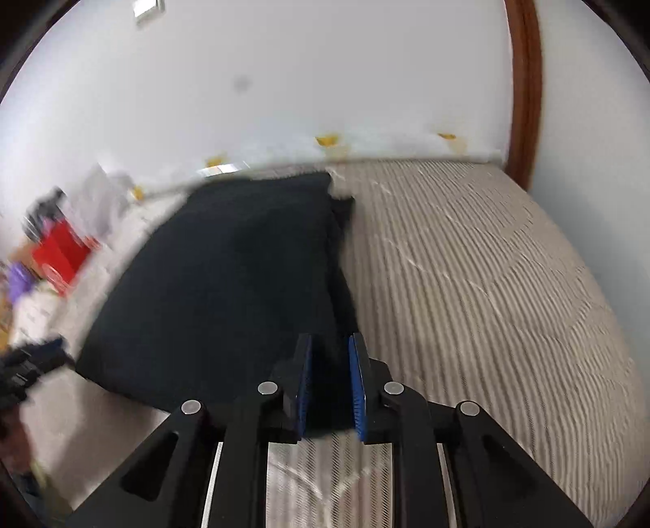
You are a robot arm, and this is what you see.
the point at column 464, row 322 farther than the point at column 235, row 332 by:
1.5 inches
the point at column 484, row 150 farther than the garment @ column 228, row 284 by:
9.8 inches
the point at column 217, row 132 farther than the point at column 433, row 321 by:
10.7 inches
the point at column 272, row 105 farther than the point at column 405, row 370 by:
10.6 inches
